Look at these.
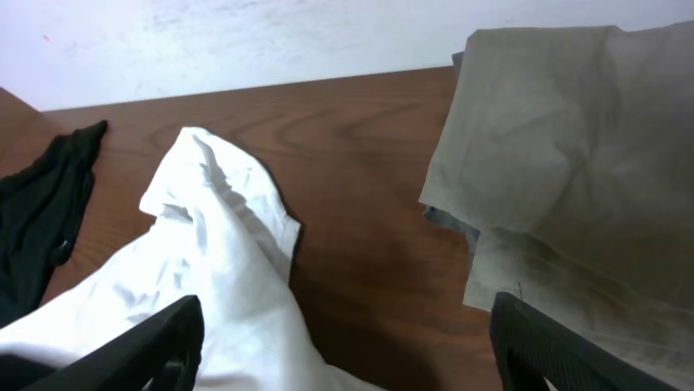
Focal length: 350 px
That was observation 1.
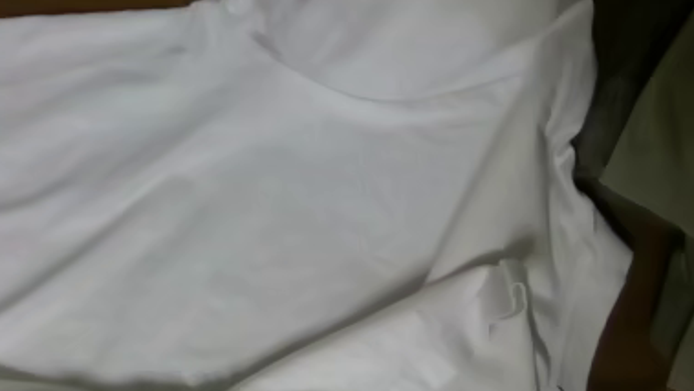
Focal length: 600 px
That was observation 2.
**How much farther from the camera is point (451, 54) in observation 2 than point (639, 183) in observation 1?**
69 millimeters

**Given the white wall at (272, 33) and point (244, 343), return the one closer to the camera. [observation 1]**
point (244, 343)

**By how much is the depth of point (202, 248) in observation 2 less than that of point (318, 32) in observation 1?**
150 millimeters

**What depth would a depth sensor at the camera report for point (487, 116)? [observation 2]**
315 millimeters

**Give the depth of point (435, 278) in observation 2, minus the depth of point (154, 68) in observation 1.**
-318 millimeters

